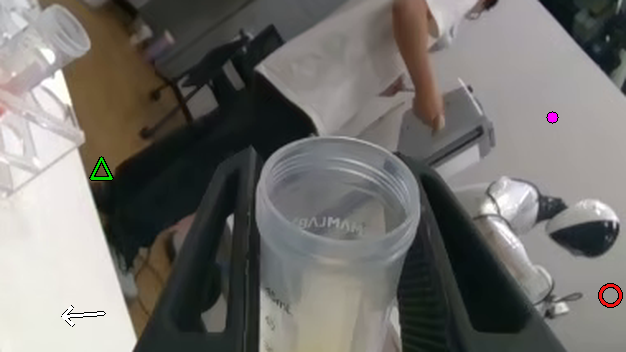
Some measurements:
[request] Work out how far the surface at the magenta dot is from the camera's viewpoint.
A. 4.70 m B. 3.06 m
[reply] B
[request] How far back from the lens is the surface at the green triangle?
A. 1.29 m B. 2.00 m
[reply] B
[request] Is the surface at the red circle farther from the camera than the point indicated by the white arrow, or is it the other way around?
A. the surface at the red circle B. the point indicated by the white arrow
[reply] A
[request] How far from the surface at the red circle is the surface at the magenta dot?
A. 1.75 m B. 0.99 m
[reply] B
